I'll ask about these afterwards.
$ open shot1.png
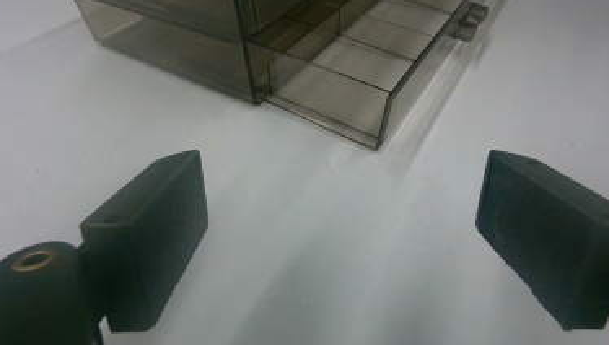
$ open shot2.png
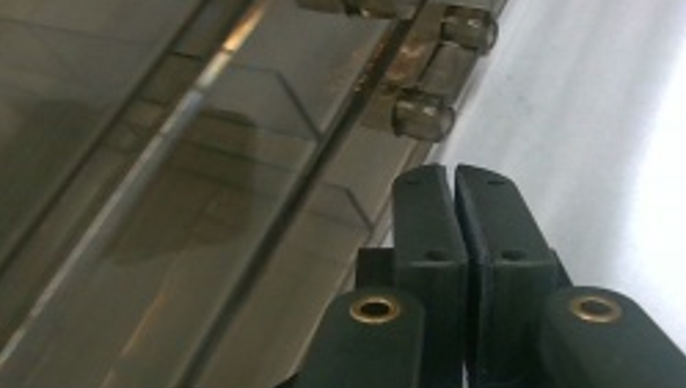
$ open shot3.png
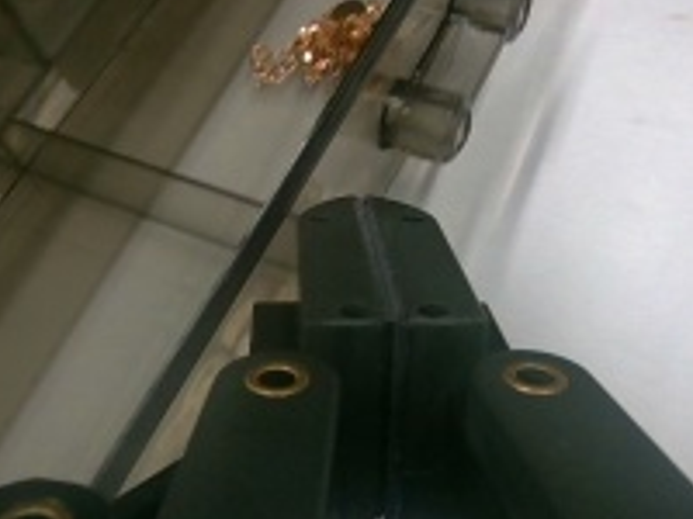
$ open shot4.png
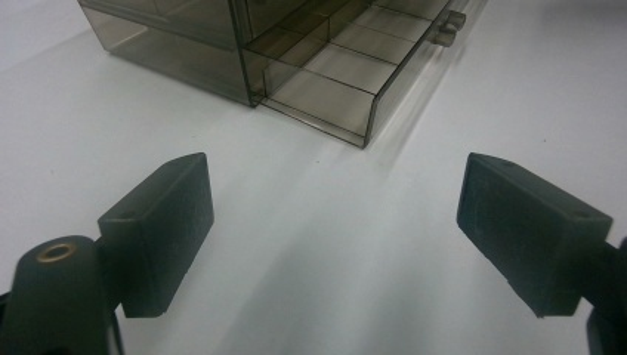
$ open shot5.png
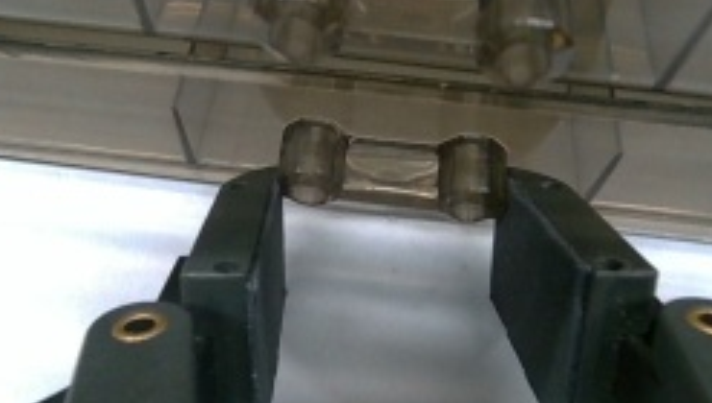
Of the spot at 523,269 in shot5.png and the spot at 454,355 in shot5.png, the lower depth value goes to the spot at 523,269 in shot5.png.
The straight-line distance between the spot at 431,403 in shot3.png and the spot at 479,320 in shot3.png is 0.010 meters.
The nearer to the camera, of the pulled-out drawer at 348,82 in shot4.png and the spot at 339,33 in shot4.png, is the pulled-out drawer at 348,82 in shot4.png.
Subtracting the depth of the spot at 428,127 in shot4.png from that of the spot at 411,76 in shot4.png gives 0.032 meters.
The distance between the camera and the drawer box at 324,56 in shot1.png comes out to 0.221 meters.
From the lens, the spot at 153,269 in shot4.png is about 0.068 meters away.
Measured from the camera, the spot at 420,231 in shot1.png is 0.134 meters away.
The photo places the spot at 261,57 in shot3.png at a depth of 0.151 meters.
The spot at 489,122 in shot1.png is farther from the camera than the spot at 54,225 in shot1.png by 0.031 meters.
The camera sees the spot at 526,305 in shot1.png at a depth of 0.113 meters.
